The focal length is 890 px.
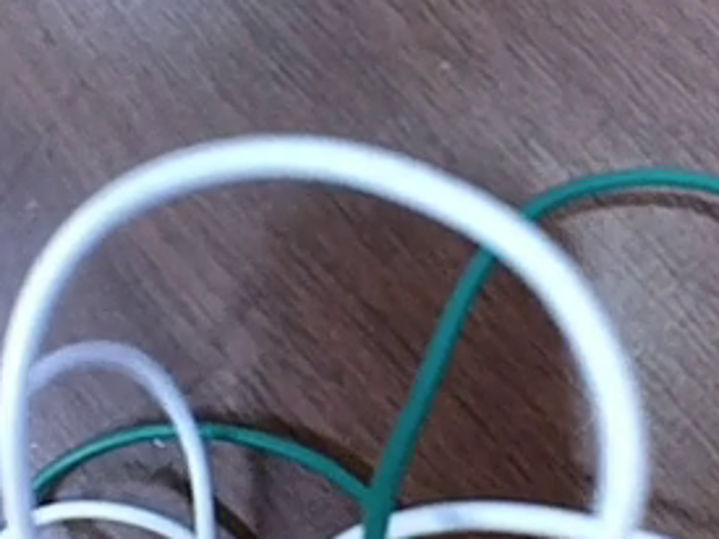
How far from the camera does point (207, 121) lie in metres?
0.11

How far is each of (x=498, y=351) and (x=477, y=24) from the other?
3.9 centimetres

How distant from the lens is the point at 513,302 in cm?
10.0

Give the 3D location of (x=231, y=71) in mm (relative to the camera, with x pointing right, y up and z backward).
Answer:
(-16, 24, -106)

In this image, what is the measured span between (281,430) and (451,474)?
20 mm

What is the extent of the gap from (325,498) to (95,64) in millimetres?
61

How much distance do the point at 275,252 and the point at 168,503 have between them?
0.03m

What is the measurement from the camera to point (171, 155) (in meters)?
0.11

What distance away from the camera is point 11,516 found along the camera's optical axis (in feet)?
0.34

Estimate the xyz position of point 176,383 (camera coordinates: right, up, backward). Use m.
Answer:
(-0.022, -0.013, -0.104)

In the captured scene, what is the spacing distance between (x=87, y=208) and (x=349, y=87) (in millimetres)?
36

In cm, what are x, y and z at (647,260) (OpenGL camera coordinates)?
(3.3, 0.1, -9.8)

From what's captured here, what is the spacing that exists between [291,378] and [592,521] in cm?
3.8

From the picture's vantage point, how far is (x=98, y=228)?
4.20 inches

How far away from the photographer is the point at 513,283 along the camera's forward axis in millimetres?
100

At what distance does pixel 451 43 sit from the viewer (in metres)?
0.10

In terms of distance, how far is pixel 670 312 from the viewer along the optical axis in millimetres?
98

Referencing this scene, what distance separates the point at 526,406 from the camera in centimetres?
9.9
